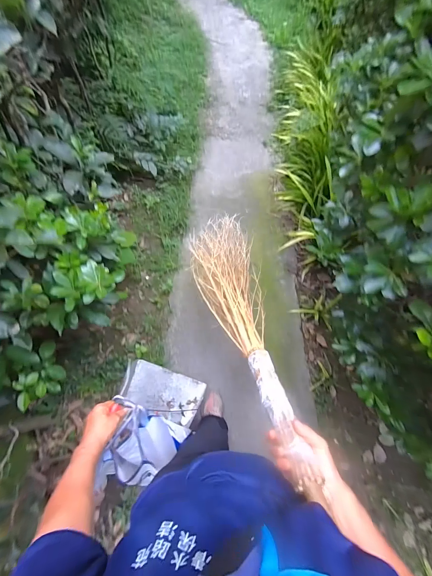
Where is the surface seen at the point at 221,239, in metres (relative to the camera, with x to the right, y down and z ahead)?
(0.021, -0.190, 1.013)

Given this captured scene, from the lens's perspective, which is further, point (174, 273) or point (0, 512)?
point (174, 273)

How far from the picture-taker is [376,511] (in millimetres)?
1152

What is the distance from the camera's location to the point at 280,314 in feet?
4.71

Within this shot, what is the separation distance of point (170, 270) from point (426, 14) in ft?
4.50

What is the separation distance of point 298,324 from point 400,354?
62.5 cm

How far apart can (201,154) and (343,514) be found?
85.48 inches

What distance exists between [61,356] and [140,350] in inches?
19.06

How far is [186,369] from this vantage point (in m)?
1.36

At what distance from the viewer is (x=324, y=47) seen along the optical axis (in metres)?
1.81

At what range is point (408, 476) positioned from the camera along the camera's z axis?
1.20 m

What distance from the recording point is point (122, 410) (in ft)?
2.07

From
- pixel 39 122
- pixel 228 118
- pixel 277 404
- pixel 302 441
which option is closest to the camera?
pixel 302 441

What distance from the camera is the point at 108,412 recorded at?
59.4 centimetres

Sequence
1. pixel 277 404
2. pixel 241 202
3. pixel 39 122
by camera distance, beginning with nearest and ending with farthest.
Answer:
pixel 277 404
pixel 39 122
pixel 241 202

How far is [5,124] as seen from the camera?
70.2 cm

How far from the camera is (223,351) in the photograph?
54.95 inches

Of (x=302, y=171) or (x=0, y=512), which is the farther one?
(x=302, y=171)

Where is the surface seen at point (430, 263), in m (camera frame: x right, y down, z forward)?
(0.381, -0.044, 0.458)

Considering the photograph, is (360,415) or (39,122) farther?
(360,415)

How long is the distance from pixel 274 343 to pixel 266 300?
253mm

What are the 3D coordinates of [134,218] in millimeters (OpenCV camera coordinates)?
(-548, -470, 1738)

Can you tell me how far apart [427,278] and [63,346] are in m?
1.63
